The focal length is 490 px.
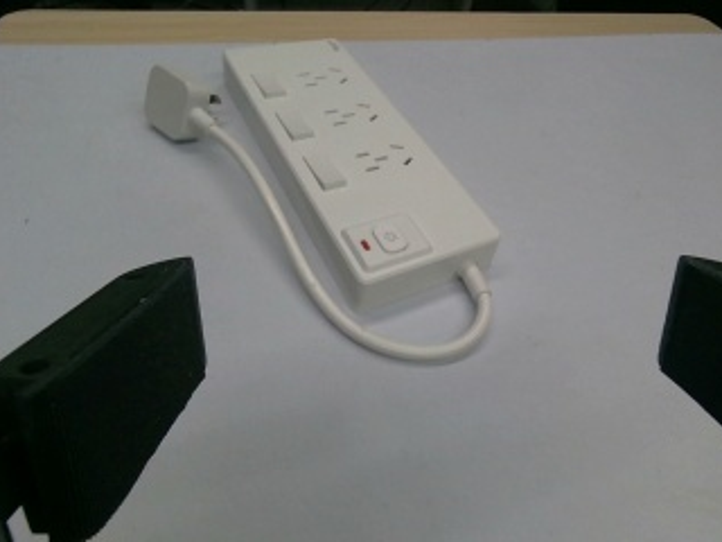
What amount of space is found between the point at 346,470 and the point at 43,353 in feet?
0.500

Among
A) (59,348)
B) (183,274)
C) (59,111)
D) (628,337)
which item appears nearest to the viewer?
(59,348)

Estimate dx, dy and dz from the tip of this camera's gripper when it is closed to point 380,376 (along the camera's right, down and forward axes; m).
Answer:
(-0.010, 0.046, 0.114)

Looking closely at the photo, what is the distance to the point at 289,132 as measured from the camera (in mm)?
286

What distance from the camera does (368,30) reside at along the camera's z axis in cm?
44.3

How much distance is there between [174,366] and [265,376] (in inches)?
5.43

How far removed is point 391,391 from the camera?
0.220 metres

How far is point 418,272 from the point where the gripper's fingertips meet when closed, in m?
0.130

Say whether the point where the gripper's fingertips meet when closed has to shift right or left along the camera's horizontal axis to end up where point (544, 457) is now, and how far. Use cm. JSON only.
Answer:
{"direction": "right", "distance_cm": 6.1}

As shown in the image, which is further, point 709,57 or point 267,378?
point 709,57

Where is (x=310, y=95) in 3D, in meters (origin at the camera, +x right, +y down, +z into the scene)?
(-0.031, -0.111, 0.313)

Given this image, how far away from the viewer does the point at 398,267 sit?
0.234m

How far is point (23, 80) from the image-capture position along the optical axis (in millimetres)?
330

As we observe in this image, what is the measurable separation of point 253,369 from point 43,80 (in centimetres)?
25.6

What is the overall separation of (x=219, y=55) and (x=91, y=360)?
36.1cm

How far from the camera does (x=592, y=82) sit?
1.380 ft

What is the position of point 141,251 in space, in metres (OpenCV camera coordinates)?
(-0.110, -0.010, 0.254)

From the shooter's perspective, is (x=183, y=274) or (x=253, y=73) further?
(x=253, y=73)

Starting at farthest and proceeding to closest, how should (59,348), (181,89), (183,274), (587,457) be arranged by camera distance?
(181,89) > (587,457) > (183,274) > (59,348)

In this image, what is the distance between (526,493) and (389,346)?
0.085 meters

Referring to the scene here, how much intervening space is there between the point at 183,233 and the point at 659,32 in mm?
596

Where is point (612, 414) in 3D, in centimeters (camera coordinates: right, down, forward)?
(11.9, 6.8, 22.3)

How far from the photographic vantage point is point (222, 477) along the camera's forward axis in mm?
192

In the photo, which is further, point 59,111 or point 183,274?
point 59,111

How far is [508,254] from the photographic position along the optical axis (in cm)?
28.0

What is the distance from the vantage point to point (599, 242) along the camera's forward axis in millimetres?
294

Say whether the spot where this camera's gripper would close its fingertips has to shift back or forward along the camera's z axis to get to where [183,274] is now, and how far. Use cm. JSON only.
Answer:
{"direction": "back", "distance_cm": 2.2}
